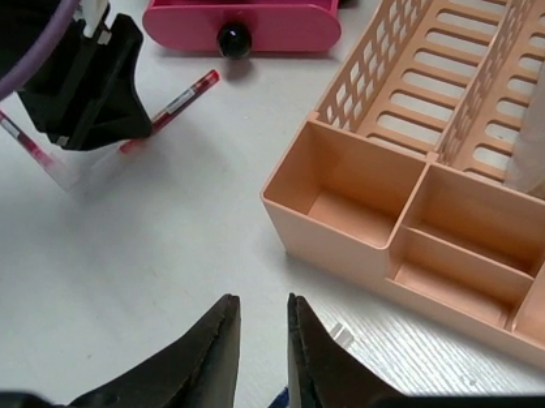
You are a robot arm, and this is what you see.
Suppose the organizer near (386, 194) gets flicked horizontally so it leaves the picture as soon as possible. Does it go left or right? Return JSON.

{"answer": "right"}

To centre the organizer near (386, 194) in the next shot, should the wrist yaw left or right? Return JSON.

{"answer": "right"}

